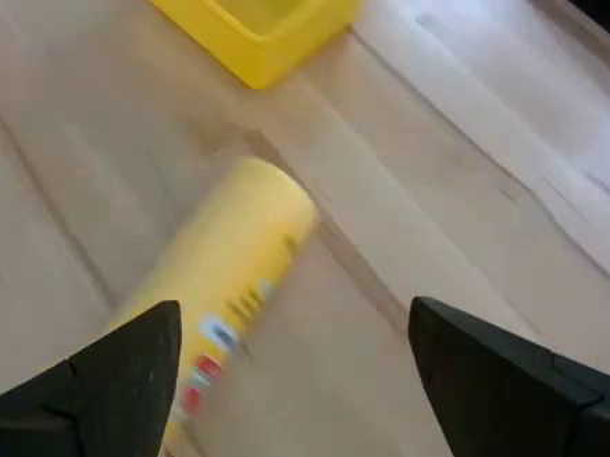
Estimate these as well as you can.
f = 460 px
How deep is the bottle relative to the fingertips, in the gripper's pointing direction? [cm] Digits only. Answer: 7.2
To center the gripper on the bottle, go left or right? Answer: left
